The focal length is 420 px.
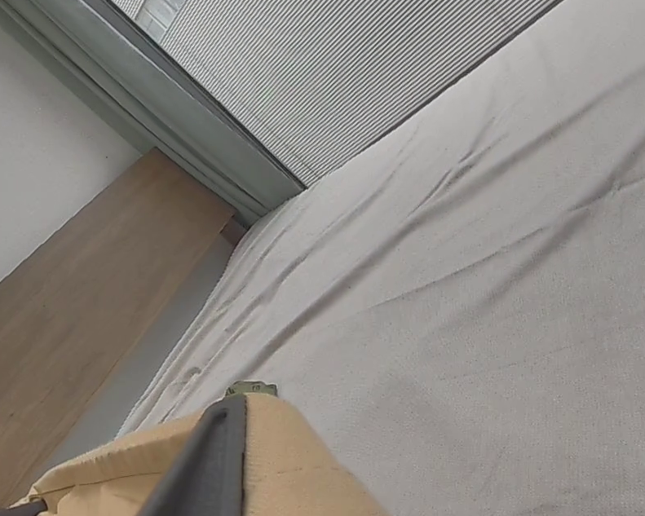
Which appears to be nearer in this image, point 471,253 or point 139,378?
point 471,253

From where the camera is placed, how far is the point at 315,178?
1.454 m

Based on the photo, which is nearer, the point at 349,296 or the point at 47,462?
the point at 349,296

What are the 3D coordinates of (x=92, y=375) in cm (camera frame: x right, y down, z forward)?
(-58.5, 32.7, 100.5)

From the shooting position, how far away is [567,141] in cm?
49.0

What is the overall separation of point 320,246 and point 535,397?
2.045ft

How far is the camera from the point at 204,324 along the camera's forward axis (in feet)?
3.517

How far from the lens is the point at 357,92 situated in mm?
1201

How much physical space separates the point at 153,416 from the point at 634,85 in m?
1.028

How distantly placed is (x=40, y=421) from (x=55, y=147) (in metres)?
0.890

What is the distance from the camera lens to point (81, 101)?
1355 millimetres

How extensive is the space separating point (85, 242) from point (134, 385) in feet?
1.438

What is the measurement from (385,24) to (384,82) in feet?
0.551

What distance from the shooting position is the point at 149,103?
1.252 m

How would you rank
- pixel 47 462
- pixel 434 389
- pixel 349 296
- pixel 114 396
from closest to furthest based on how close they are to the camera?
1. pixel 434 389
2. pixel 349 296
3. pixel 47 462
4. pixel 114 396

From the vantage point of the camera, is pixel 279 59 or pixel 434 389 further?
pixel 279 59

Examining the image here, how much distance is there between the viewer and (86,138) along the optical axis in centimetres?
132.4

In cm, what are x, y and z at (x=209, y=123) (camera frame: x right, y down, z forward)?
(-36.4, -43.4, 129.5)

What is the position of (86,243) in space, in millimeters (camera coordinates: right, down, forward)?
(-690, -25, 1127)

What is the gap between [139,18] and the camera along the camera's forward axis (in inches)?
48.96

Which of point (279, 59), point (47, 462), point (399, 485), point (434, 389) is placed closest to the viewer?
point (399, 485)

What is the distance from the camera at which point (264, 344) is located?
0.753m

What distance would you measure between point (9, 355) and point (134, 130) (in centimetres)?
88.5
